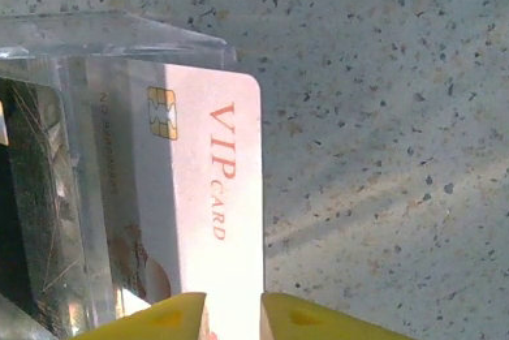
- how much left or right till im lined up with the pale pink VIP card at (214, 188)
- Left 4 mm.
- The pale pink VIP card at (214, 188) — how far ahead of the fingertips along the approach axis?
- About 15 mm.
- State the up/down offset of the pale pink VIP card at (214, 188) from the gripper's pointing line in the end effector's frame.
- Up 18 mm.
